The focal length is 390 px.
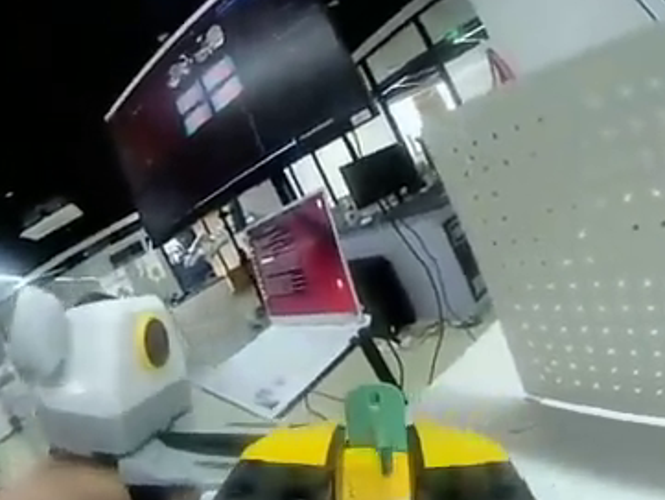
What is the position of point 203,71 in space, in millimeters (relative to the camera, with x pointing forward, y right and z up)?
(632, -241, 321)

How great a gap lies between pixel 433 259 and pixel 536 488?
90.52 inches

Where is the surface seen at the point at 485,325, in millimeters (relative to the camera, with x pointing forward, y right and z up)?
(2410, 1002, -507)

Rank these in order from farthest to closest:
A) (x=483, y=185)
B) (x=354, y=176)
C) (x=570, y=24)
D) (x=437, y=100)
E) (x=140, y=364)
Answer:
(x=437, y=100)
(x=354, y=176)
(x=570, y=24)
(x=483, y=185)
(x=140, y=364)

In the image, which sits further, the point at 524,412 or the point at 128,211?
the point at 128,211

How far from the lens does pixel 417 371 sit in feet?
7.45

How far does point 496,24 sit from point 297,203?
2.53m

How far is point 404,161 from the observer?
10.173 ft

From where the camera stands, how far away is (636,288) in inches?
10.00

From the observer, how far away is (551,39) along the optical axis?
2064mm

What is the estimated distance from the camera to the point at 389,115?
475.1 centimetres

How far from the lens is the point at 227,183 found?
688 millimetres

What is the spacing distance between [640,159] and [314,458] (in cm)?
28.2

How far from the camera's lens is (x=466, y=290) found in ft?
8.23

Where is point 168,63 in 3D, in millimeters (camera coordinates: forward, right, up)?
(662, -333, 362)

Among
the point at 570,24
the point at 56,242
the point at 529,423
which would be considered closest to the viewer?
the point at 529,423

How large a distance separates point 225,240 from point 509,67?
3.65 meters

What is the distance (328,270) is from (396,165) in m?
2.52

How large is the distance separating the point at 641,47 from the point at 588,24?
101.48 inches

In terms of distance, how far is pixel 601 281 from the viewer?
0.929 ft

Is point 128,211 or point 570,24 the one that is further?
point 128,211

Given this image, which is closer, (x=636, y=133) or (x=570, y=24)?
(x=636, y=133)

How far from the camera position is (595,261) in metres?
0.28
